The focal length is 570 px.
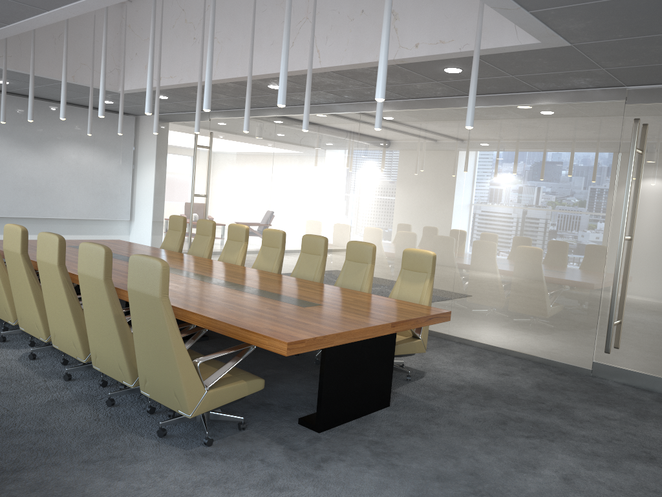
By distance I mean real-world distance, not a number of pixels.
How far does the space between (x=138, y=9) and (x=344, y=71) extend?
465cm

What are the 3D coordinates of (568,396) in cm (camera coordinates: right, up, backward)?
(257, -160, -620)

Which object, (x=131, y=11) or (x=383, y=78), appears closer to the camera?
(x=383, y=78)

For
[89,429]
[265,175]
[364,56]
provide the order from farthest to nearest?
[265,175] → [364,56] → [89,429]

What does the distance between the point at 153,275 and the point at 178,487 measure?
1397 millimetres

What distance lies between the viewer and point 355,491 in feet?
12.5

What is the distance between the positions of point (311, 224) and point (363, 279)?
3.24 m

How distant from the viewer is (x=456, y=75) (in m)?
6.89

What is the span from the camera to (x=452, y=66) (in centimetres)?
647

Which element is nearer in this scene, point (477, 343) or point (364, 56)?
point (364, 56)

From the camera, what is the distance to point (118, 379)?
186 inches

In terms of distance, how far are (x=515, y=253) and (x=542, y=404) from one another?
2.41m

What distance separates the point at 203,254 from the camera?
30.0 ft

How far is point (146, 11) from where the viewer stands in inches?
377

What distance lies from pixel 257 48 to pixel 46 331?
4505 millimetres

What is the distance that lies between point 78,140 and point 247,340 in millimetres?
10325

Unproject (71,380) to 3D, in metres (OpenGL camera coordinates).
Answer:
(-2.46, -1.25, -5.44)

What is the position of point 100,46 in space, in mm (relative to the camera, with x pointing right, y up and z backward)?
(-3961, 3472, -9853)

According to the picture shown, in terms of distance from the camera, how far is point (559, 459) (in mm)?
4566

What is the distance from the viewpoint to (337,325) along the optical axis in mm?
4669

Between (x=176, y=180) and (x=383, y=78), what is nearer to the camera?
(x=383, y=78)

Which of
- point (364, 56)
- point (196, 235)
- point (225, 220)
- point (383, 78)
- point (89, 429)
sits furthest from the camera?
point (225, 220)

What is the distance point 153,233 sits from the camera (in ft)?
44.1
